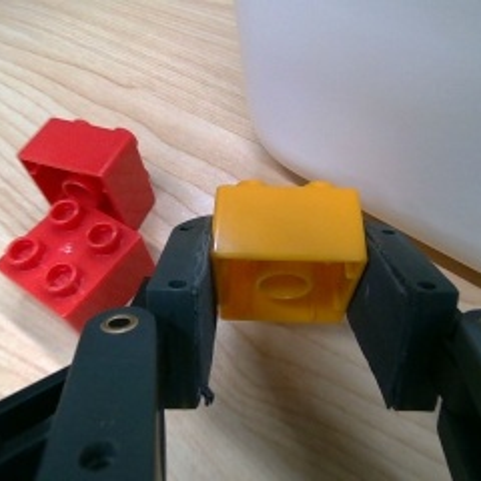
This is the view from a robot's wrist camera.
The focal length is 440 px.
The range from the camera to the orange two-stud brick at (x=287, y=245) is 83 mm.
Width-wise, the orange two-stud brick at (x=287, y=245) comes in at 29 mm.
